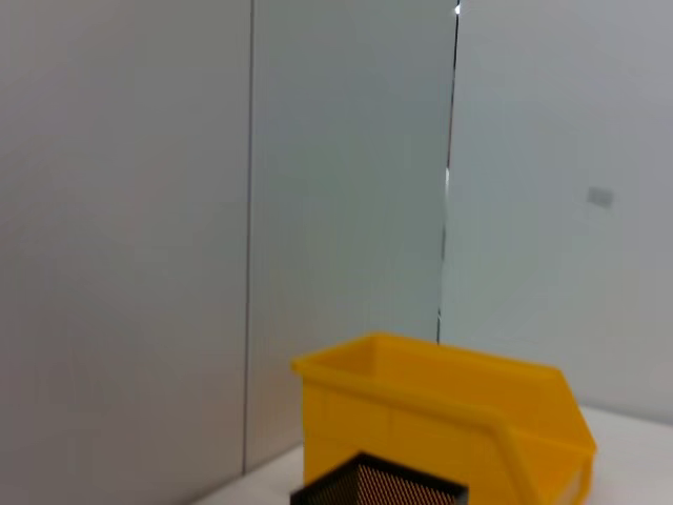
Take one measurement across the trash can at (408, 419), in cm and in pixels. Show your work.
True size ≈ 23.4 cm
Endpoints: (302, 419), (584, 419)
Apparent size = 584 − 302 = 282 px
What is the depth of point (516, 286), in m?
0.870
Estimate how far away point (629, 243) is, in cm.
79.0
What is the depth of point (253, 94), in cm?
56.0
